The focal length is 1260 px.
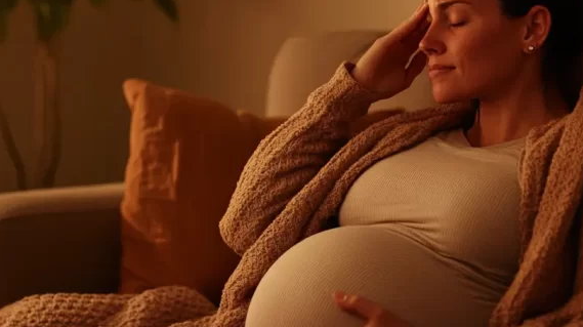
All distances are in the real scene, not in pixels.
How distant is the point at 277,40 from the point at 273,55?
4 centimetres

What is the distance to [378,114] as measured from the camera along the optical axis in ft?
6.65

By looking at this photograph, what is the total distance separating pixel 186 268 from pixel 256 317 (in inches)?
14.6

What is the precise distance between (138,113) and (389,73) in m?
0.46

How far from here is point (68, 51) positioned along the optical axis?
11.3 feet

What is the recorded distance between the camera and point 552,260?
148 centimetres

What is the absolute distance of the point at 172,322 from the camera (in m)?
1.87

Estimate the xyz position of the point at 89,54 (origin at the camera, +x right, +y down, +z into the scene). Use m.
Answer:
(-0.56, -0.30, 3.47)

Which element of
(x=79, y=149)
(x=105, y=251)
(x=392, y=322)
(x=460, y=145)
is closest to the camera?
(x=392, y=322)

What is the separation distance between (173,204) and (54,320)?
30cm

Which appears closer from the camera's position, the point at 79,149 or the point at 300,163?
the point at 300,163

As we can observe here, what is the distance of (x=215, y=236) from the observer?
2042 mm

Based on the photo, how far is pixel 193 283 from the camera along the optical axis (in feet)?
6.62

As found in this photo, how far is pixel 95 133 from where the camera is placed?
11.5 ft

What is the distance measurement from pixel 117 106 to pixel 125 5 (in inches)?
11.1

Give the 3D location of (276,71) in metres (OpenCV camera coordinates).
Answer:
(-0.03, -0.17, 2.35)

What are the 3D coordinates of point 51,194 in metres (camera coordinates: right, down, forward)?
(-0.41, 0.05, 2.16)

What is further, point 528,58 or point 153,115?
point 153,115

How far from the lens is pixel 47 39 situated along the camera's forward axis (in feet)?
9.40

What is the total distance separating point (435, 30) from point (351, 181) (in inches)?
9.7

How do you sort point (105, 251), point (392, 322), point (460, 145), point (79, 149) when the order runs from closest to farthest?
1. point (392, 322)
2. point (460, 145)
3. point (105, 251)
4. point (79, 149)

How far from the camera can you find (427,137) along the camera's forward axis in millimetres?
1829

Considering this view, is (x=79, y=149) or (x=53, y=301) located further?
(x=79, y=149)
